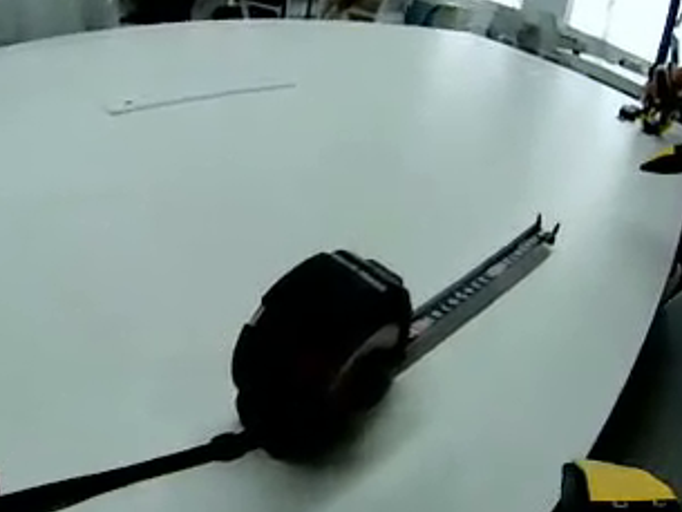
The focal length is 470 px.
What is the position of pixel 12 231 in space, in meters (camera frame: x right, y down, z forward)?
(-0.257, -0.017, 0.307)

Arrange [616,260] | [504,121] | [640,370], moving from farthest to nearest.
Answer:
[504,121] > [616,260] > [640,370]

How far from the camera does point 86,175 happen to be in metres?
0.39

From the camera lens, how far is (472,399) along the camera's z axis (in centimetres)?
25.7

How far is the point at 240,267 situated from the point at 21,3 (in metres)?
1.15

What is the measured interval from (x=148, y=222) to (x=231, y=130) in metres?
0.20

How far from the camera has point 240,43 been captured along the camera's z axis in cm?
88.0

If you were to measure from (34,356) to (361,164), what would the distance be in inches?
13.88

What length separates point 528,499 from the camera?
0.21 metres

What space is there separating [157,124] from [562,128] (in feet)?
2.12

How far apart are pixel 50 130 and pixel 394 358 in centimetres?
47.1

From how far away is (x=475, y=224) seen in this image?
0.41m

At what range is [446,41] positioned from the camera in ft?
4.12

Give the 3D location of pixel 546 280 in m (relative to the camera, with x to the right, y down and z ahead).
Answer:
(0.168, 0.021, 0.361)

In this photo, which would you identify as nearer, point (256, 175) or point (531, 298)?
point (531, 298)

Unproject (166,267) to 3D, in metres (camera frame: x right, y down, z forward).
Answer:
(-0.118, 0.008, 0.307)

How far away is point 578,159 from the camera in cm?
61.8

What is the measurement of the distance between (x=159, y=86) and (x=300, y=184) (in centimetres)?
33.5

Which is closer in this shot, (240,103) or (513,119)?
(240,103)

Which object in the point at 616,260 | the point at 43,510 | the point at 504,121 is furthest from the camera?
the point at 504,121

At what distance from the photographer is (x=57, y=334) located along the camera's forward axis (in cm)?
24.2

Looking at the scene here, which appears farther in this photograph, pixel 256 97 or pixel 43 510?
pixel 256 97

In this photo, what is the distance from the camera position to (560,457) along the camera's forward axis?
0.750ft
